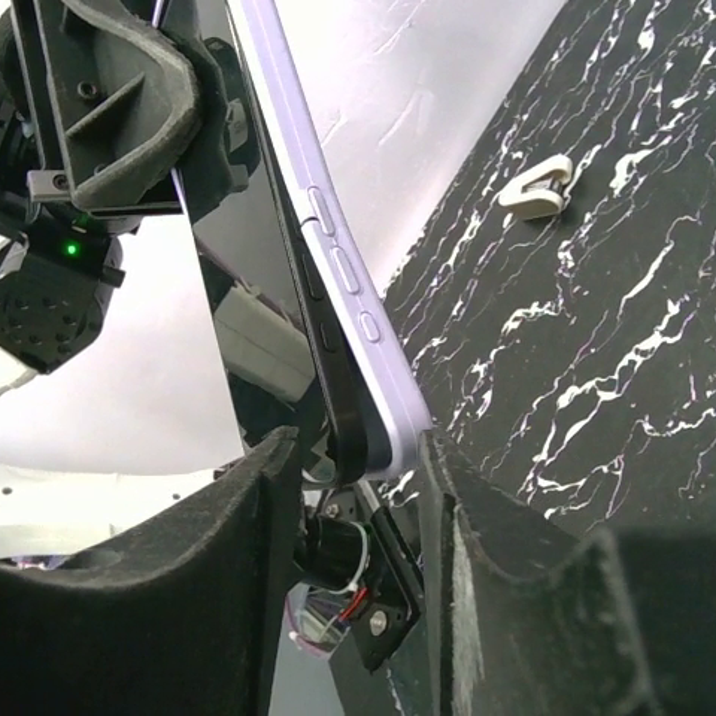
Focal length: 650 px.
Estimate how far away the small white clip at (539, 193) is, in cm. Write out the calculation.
True span ≈ 6.0 cm
Endpoints: (508, 209), (572, 177)
Apparent span = √((572 − 508)² + (209 − 177)²) = 72 px
Depth = focal length × true span / apparent span = 650 × 6.0 / 72 = 54.2 cm
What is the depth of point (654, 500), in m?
0.38
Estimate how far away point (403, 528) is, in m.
0.57
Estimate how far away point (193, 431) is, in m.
0.80
